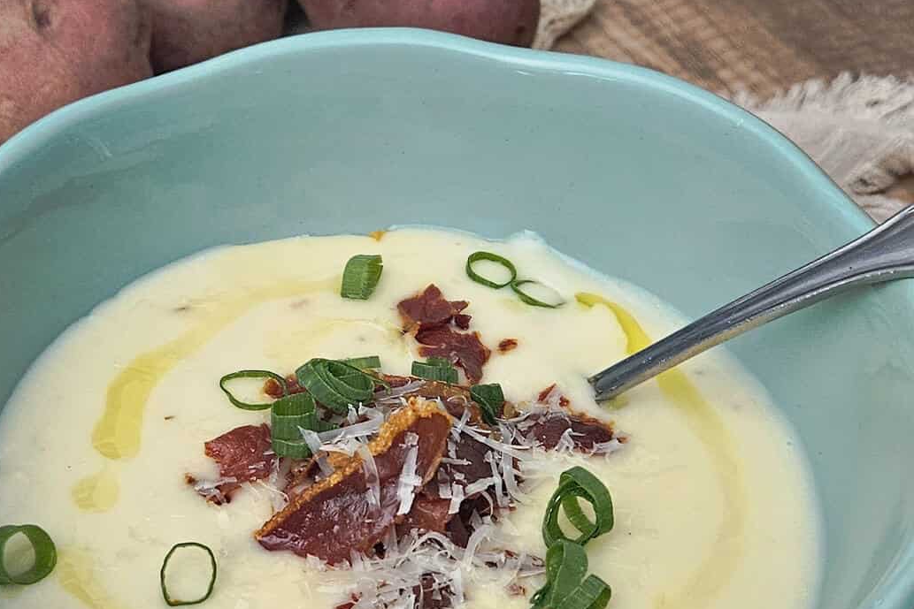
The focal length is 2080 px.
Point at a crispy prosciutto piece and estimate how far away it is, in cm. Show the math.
Pixel: (363, 489)
Opposite edges: (288, 550), (448, 416)
Size in pixels = sqrt((448 - 288)^2 + (550 - 416)^2) = 209 px
Actual size: about 3.2 cm
Distance = focal length * actual size / size in pixels = 2080 * 3.2 / 209 = 31.8 cm
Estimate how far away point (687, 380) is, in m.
0.35
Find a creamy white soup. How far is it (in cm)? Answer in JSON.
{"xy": [390, 515], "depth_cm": 31.3}
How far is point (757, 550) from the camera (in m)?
0.33
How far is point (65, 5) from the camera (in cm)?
38.7
